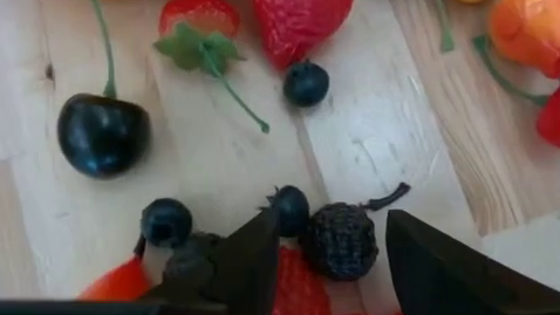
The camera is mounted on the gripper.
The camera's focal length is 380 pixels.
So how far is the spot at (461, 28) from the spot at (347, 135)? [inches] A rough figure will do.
2 inches
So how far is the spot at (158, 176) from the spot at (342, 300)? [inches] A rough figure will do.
3 inches
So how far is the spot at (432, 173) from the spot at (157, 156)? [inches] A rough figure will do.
4 inches
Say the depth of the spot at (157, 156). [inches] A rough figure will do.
5 inches
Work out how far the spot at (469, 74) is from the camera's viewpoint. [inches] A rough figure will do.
5 inches
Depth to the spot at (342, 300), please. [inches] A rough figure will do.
5 inches
